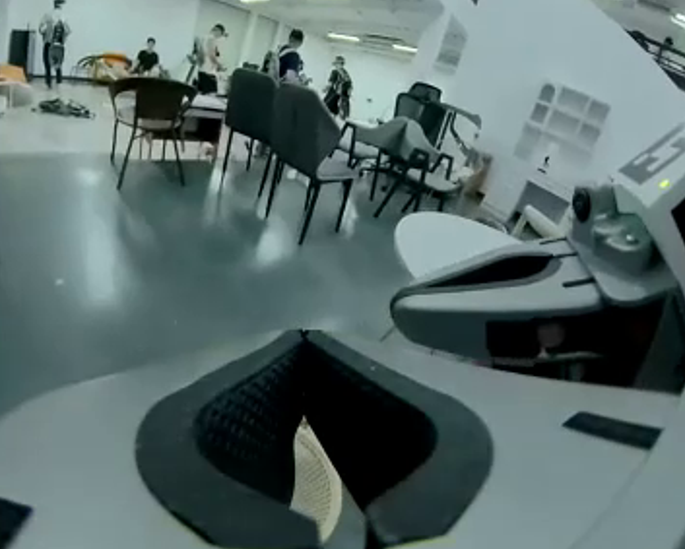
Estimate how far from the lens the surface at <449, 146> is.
336.1 cm or so.
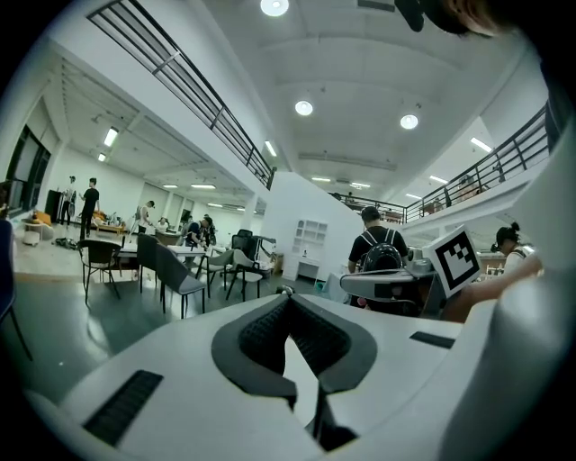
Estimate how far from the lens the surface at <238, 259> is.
213.8 cm or so.
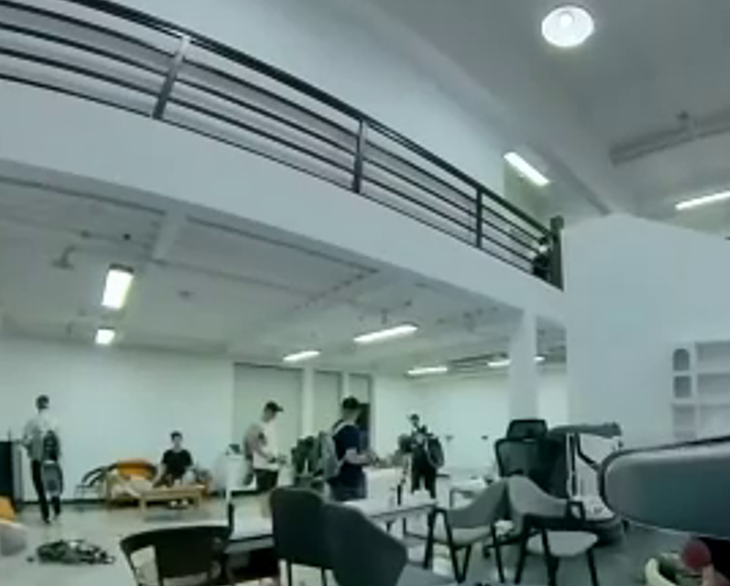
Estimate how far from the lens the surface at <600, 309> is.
466.6 cm or so.
